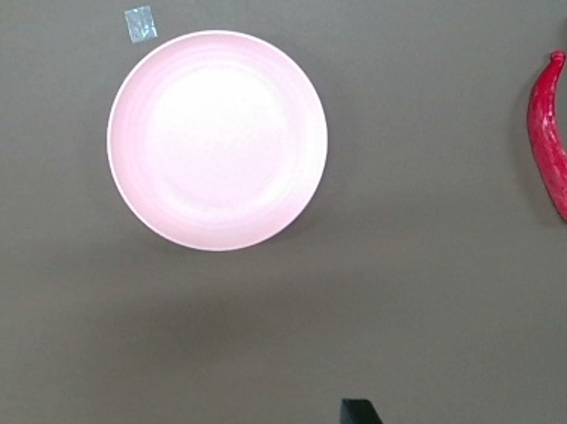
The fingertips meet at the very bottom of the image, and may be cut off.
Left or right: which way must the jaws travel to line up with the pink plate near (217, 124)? right
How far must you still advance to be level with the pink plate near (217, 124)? 0.385 m
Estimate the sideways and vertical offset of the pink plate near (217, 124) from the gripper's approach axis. 0.020 m to the right; 0.091 m up
